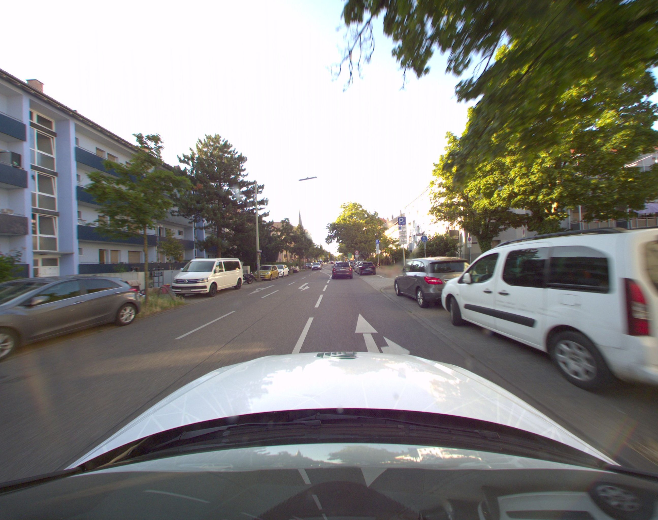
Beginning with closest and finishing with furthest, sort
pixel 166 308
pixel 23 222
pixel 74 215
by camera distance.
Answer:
pixel 166 308, pixel 23 222, pixel 74 215

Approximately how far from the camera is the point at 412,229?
47336mm

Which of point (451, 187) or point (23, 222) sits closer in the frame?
point (451, 187)

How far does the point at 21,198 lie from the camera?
14.7 m

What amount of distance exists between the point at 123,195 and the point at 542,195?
17908 mm

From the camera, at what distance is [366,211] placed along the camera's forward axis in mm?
49230

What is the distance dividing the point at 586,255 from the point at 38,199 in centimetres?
2609

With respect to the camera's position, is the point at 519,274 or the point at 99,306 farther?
the point at 99,306

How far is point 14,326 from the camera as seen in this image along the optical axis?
272 centimetres

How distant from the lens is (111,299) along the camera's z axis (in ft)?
22.3

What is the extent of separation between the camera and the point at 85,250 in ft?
62.2

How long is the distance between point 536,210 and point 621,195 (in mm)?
3574

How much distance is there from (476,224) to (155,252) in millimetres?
30752

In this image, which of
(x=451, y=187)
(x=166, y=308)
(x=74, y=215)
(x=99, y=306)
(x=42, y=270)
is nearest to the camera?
(x=451, y=187)

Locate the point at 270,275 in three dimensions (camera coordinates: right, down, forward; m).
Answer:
(-5.97, 1.58, 23.39)

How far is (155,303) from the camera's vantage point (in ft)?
30.5

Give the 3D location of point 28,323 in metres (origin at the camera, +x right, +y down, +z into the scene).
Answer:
(-3.55, 0.75, 2.86)

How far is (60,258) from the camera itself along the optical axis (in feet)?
56.2

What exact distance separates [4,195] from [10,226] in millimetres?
2346

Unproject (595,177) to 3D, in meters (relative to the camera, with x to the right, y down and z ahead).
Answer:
(12.50, -3.80, 11.76)

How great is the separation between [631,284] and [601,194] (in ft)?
47.2

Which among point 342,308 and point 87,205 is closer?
point 342,308

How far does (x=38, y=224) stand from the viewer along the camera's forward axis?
16052 millimetres
